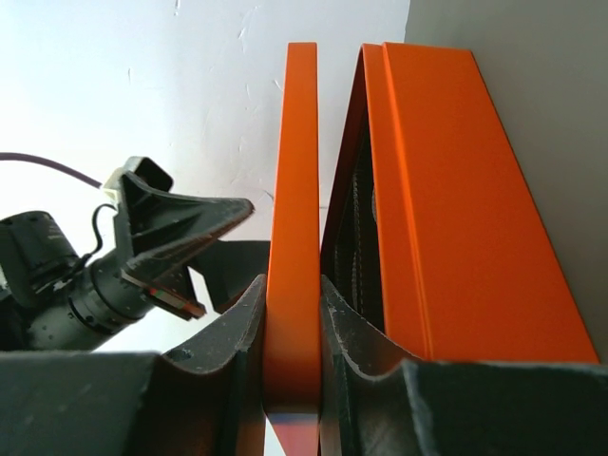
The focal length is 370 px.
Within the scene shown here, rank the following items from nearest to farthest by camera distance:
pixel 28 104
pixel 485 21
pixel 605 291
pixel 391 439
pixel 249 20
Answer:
pixel 391 439, pixel 605 291, pixel 485 21, pixel 249 20, pixel 28 104

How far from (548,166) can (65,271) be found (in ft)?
1.08

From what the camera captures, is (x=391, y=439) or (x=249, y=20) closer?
(x=391, y=439)

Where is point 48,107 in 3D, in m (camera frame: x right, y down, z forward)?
(-0.318, -0.154, 0.459)

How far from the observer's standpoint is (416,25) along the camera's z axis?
330mm

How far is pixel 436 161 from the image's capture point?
148mm

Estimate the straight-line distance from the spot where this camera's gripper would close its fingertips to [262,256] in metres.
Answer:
0.14

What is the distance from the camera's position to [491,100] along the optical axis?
7.11 inches

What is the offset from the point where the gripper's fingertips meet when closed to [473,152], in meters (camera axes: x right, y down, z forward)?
(0.074, -0.053, 0.005)

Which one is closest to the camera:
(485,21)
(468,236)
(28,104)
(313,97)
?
(468,236)

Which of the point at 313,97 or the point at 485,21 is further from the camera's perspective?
the point at 485,21

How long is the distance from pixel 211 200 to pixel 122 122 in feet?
0.97

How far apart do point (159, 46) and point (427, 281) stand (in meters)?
0.45

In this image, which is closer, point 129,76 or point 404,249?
point 404,249

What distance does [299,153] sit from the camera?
149 millimetres

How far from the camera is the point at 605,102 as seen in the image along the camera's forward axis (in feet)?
0.35

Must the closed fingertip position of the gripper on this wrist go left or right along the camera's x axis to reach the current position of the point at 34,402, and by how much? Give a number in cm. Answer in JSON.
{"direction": "left", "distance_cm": 1.9}

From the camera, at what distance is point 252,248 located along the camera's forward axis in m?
0.30

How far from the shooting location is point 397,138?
0.517ft

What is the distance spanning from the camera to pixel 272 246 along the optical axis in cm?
12.3

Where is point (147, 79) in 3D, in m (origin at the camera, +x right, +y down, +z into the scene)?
(-0.189, -0.183, 0.446)

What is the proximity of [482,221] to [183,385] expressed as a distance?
0.12 meters

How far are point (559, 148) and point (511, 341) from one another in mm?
70

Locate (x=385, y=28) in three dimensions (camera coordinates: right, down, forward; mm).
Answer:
(93, -231, 420)

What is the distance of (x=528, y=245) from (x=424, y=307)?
47mm

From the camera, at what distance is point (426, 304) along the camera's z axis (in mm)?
109

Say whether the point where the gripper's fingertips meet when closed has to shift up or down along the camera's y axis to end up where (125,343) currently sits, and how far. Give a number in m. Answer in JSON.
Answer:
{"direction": "down", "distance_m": 0.154}
